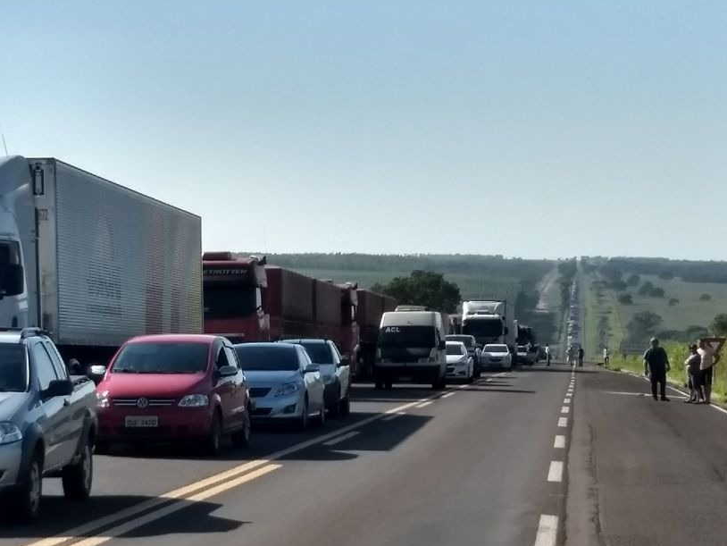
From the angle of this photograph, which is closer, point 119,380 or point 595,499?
point 595,499

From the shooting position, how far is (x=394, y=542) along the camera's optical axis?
11627mm

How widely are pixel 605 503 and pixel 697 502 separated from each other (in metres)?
0.99

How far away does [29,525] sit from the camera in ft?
40.8

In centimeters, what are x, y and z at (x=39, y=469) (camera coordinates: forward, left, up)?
(1278, 274, -166)

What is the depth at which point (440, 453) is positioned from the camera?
20.9m

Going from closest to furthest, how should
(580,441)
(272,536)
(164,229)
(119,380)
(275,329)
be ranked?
(272,536) → (119,380) → (580,441) → (164,229) → (275,329)

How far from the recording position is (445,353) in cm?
4920

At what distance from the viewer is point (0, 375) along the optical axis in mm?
13497

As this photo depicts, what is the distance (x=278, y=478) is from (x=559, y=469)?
3875 mm

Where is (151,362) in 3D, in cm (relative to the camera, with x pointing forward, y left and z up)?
(2081, 292, -123)

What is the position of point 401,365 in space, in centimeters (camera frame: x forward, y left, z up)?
(4751, -119, -289)

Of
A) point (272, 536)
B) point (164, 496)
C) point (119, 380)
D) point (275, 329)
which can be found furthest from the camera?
point (275, 329)

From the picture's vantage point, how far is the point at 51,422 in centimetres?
1321

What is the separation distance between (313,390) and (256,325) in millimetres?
11675

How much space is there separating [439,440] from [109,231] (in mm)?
7547

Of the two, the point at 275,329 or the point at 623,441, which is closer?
the point at 623,441

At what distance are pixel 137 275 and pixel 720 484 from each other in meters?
14.9

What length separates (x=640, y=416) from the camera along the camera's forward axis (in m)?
32.5

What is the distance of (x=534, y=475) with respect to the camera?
17.8 m

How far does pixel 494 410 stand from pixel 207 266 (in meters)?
8.51

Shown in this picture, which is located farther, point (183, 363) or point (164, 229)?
point (164, 229)

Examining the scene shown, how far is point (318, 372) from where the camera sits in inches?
1059
